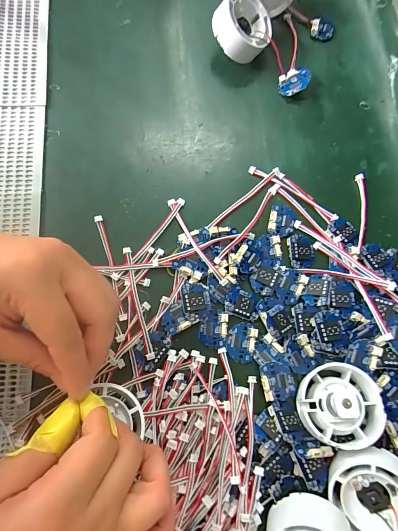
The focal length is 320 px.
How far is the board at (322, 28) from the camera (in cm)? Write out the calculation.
Edges: (309, 29), (335, 29)
Actual span ≈ 2.7 cm
Apparent span = 335 - 309 = 26 px
Distance = focal length * actual span / apparent span = 320 * 2.7 / 26 = 33.2 cm
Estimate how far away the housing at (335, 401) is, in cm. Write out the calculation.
Edges: (295, 405), (383, 405)
Actual span ≈ 6.1 cm
Apparent span = 383 - 295 = 88 px
Distance = focal length * actual span / apparent span = 320 * 6.1 / 88 = 22.2 cm
